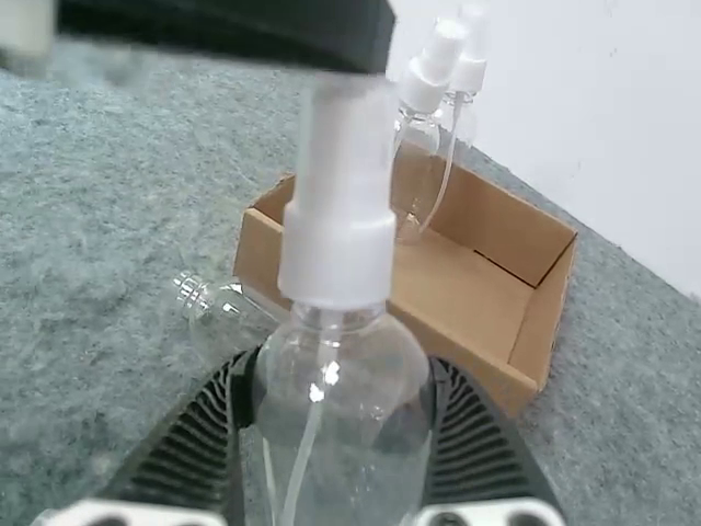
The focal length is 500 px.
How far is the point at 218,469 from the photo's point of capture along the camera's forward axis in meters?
0.089

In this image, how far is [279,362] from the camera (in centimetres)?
10.8

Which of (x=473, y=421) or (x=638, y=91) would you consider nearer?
(x=473, y=421)

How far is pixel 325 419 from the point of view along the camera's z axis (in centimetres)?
10.5

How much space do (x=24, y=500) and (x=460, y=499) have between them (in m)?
0.169

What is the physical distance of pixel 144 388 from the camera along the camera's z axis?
0.707ft

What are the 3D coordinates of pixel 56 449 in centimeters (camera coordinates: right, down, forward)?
(-11.0, 7.1, 19.0)

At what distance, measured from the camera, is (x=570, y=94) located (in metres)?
0.381

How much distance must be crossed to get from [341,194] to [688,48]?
35.4 cm

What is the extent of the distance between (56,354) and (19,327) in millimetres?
22

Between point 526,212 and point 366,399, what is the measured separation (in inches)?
10.05

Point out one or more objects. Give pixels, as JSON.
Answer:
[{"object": "clear bottle", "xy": [330, 367]}]

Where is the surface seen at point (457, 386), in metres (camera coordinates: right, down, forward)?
(0.025, 0.027, 0.110)

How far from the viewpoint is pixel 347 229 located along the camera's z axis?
91mm

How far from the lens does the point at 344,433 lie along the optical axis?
0.347 feet

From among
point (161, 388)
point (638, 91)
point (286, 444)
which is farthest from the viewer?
point (638, 91)

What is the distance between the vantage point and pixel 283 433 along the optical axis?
0.108 metres

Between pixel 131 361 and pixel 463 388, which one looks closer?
pixel 463 388
